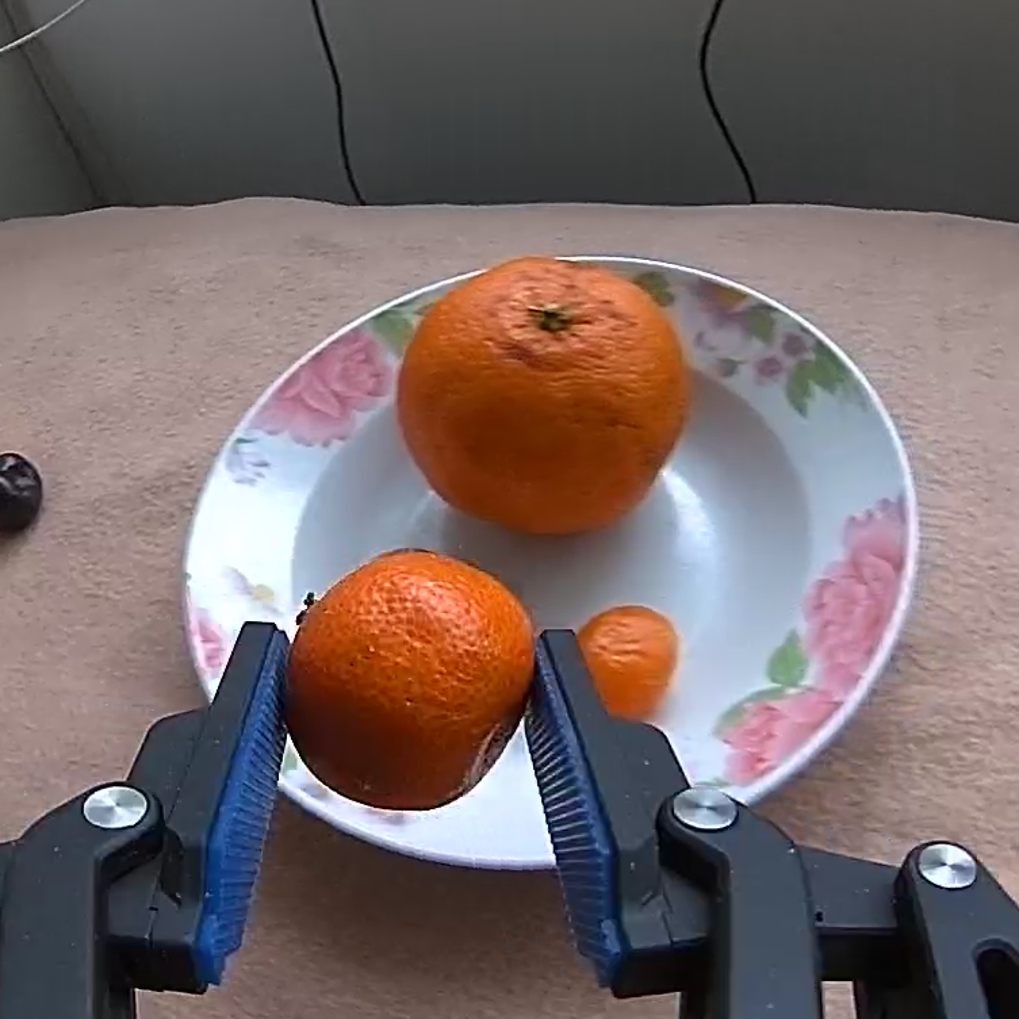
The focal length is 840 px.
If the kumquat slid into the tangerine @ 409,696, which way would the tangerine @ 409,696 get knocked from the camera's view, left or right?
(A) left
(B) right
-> A
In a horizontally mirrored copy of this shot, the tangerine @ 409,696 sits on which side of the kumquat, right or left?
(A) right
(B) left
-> A
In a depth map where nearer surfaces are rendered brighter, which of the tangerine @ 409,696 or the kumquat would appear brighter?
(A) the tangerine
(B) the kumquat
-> A
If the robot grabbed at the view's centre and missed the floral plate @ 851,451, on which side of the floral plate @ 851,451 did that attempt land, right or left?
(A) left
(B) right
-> A
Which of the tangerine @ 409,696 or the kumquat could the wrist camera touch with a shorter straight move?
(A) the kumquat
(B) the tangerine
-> B
